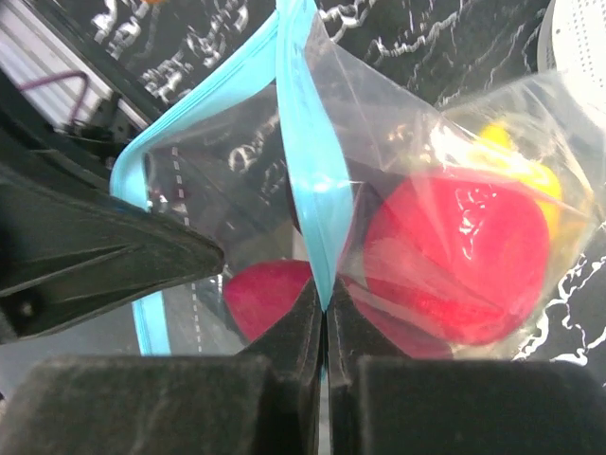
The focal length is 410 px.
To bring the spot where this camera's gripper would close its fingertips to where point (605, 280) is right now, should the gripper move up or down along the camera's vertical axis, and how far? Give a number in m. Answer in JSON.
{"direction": "down", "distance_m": 0.027}

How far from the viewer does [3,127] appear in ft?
0.464

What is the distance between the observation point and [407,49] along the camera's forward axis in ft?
1.297

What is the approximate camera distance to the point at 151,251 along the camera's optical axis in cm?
16.7

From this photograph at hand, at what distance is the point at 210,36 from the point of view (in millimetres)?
472

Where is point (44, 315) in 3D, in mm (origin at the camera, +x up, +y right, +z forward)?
(-33, -98, 161)

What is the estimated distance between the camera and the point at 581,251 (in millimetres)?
356

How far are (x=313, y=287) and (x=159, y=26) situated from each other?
1.575 ft

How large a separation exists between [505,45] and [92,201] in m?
0.372

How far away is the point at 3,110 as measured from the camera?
14.0 centimetres

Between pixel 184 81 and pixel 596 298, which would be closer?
pixel 596 298

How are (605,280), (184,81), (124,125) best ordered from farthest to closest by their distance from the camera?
(124,125) > (184,81) > (605,280)

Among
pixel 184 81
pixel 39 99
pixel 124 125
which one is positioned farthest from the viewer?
pixel 39 99

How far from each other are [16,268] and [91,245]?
0.081 feet

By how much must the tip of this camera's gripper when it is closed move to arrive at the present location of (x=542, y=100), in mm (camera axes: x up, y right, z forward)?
(132, 201, 197)

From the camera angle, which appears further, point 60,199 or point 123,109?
point 123,109

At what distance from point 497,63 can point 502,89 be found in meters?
0.024

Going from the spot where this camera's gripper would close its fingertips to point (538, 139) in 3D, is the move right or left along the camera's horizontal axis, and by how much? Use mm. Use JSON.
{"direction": "right", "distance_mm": 203}

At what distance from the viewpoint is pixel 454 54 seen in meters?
0.380

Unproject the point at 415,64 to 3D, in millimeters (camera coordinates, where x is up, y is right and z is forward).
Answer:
(158, 110, 394)

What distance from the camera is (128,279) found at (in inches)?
6.74

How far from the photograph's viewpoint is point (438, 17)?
1.253ft

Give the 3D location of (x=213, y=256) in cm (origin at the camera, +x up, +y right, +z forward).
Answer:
(-1.2, -3.8, 17.9)

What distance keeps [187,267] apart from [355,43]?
1.076 feet

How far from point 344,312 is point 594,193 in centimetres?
35.3

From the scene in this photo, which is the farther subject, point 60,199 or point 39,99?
point 39,99

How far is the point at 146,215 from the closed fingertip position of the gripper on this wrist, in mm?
75
